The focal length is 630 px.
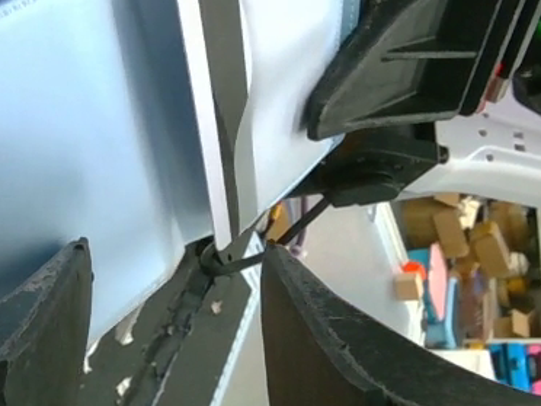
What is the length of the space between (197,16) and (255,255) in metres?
0.36

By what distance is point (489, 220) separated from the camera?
4698 millimetres

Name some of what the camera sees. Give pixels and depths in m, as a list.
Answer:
- pale blue pockets (21, 131): 0.126 m

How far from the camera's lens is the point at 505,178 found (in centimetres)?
46.9

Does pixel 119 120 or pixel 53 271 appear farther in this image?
pixel 119 120

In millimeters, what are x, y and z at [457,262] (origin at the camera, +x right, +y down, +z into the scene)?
(1213, 390, 4380)

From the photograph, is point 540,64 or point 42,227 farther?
point 540,64

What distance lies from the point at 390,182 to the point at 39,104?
13.64 inches

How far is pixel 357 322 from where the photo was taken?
3.91 inches

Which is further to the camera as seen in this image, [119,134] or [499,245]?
[499,245]

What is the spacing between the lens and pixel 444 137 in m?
0.45

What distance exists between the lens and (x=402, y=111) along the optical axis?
226mm

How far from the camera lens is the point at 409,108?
0.753 feet

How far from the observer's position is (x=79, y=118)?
0.14 meters

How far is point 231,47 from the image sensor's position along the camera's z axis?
147 mm

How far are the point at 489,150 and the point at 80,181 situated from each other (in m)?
0.37

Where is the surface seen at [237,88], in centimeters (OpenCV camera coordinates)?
(-0.9, -2.9, 15.6)
